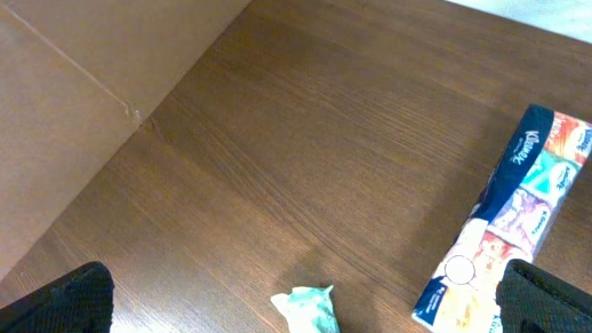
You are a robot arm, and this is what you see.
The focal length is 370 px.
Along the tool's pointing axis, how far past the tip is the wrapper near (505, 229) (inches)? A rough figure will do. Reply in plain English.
Moving straight along its axis, the tool tip reaches the level of the wrapper near (505, 229) after 9 in.
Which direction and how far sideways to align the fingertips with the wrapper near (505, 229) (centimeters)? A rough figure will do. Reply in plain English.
The lateral move that lines the hand up with the wrapper near (505, 229) is 18 cm to the right.
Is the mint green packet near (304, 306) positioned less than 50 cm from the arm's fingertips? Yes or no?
yes
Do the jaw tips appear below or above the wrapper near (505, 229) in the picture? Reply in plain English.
The jaw tips appear below the wrapper near (505, 229) in the picture.
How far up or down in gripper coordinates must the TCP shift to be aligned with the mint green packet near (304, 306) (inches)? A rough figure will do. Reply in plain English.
In gripper coordinates, the vertical correction needed to align with the mint green packet near (304, 306) is 9 in down.
